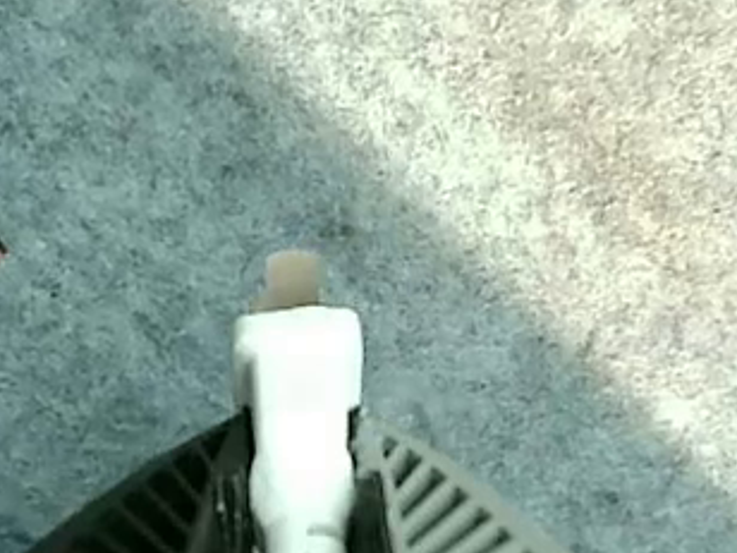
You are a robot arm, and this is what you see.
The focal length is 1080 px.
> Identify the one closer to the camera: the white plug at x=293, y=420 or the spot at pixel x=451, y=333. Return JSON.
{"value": "white plug at x=293, y=420"}
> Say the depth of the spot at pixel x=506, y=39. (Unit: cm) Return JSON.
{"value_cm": 17.9}
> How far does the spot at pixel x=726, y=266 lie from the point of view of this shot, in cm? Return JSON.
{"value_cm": 19.7}
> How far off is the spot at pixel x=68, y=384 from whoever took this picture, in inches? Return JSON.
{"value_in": 7.1}
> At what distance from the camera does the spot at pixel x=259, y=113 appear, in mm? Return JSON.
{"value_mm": 174}
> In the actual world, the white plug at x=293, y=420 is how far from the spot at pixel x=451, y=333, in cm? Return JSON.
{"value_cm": 7.2}
